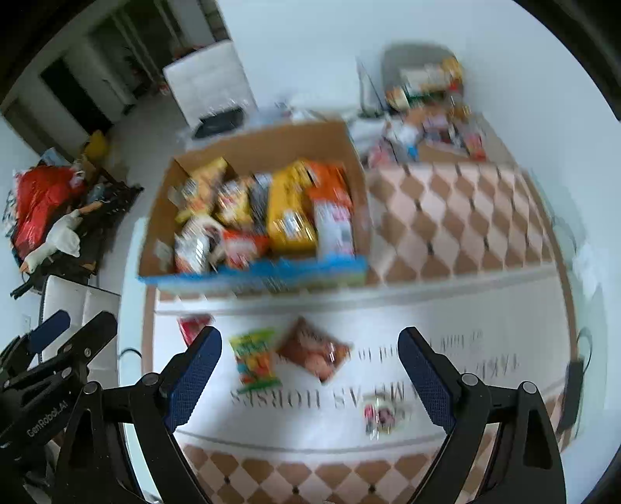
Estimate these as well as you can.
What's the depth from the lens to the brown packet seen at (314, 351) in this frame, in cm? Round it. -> 33 cm
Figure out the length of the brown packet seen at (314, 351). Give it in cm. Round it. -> 9 cm
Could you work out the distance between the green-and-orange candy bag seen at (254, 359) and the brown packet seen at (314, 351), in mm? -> 88 mm
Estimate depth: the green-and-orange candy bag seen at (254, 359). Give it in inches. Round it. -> 12 in
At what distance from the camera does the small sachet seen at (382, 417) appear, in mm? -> 281 mm
